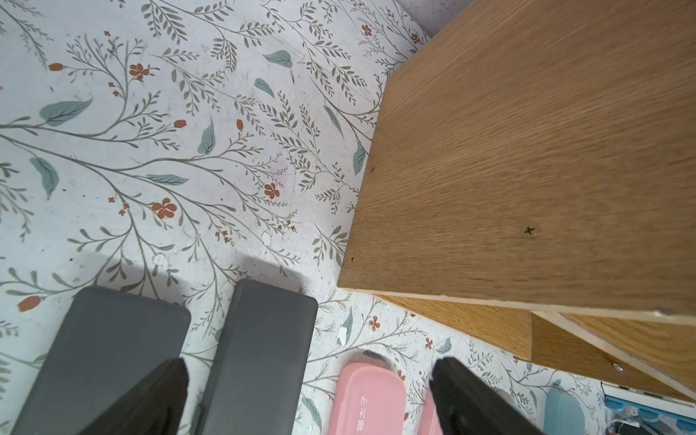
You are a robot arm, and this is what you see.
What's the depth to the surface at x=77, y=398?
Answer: approximately 136 mm
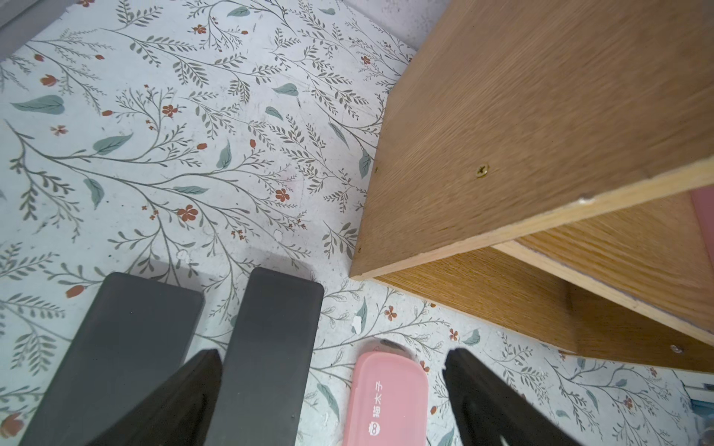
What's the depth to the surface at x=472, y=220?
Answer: approximately 123 mm
